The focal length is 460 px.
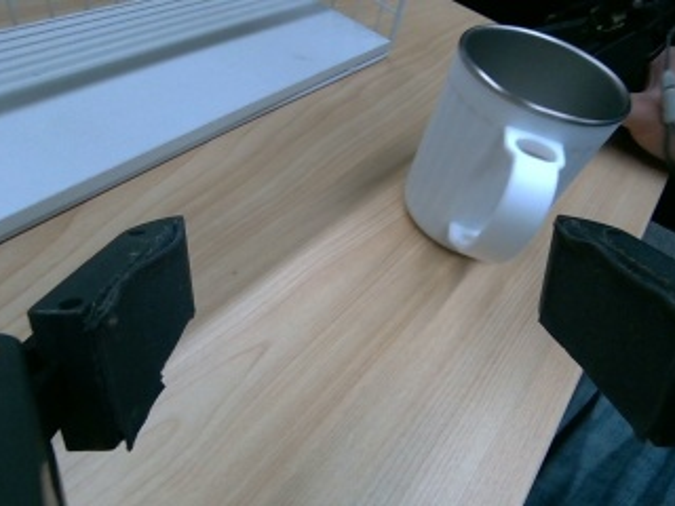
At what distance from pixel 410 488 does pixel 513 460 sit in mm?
50

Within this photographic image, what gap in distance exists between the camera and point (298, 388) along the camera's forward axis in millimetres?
200

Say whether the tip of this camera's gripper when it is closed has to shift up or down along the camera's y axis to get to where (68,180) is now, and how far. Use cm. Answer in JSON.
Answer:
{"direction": "up", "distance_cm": 3.3}

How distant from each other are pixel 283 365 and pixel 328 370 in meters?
0.020

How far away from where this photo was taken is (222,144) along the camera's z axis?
0.963ft

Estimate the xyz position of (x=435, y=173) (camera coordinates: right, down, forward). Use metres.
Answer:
(0.053, -0.043, 0.248)

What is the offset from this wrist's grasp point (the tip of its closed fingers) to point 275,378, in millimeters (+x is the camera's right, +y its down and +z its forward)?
(-32, 60, 94)

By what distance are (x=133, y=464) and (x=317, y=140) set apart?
0.224 metres

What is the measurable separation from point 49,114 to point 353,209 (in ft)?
0.609

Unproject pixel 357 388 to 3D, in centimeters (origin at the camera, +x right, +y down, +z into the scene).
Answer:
(0.9, 6.1, 20.6)

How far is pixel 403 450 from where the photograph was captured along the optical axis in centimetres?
19.2

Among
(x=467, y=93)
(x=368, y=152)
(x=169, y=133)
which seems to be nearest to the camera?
(x=467, y=93)

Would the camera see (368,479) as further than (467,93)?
No

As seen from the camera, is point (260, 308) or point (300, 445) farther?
point (260, 308)

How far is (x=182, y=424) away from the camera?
0.594 feet

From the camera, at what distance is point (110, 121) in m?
0.268

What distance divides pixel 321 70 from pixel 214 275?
0.643ft

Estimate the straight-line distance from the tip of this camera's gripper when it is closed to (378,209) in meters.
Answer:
0.179

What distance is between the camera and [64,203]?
0.231m

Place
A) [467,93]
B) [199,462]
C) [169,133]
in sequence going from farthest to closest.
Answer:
1. [169,133]
2. [467,93]
3. [199,462]

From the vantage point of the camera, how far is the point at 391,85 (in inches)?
15.16

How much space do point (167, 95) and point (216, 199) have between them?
0.086m

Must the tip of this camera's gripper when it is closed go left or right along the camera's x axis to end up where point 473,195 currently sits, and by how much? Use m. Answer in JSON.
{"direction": "right", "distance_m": 0.064}

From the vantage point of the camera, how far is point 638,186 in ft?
1.185

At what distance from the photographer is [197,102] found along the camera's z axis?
294 mm

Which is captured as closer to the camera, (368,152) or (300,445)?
(300,445)

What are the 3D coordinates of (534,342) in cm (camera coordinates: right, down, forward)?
(10.4, 4.8, 24.2)
